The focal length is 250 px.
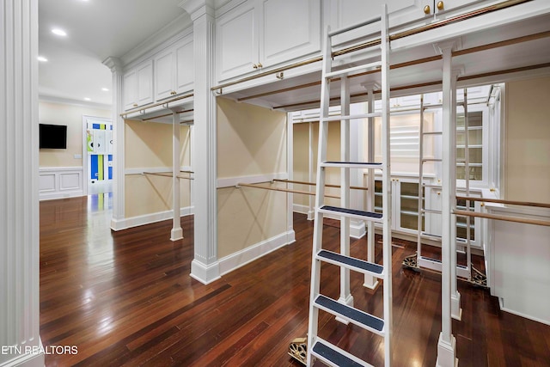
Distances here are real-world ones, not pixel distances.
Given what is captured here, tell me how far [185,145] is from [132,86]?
1.73 m

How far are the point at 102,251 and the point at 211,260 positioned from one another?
1.78 meters

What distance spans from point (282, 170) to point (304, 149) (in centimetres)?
218

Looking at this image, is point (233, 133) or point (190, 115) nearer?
point (233, 133)

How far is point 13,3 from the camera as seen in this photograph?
127 cm

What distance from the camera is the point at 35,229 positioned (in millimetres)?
1405

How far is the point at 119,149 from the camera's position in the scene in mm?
4223

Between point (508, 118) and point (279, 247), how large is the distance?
8.92 ft

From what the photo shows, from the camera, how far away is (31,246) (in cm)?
138

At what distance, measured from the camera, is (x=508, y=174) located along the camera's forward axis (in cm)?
208

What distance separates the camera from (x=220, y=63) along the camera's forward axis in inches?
94.3

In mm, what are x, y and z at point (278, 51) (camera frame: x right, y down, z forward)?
(23, -1009, 1925)

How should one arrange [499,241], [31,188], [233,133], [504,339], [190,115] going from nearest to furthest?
1. [31,188]
2. [504,339]
3. [499,241]
4. [233,133]
5. [190,115]

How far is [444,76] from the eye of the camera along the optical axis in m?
1.45

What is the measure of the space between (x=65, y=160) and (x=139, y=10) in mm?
6484

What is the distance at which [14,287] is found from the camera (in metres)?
1.33

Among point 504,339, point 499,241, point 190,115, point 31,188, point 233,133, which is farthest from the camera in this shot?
point 190,115

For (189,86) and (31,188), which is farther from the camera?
(189,86)

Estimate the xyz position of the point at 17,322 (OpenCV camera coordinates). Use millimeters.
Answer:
(-1359, 735, 1333)

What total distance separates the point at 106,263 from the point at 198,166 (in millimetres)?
1673

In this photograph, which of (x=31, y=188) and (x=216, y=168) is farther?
(x=216, y=168)

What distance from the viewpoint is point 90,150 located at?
780 cm

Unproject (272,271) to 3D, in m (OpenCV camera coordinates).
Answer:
(-0.02, 0.98, 2.82)
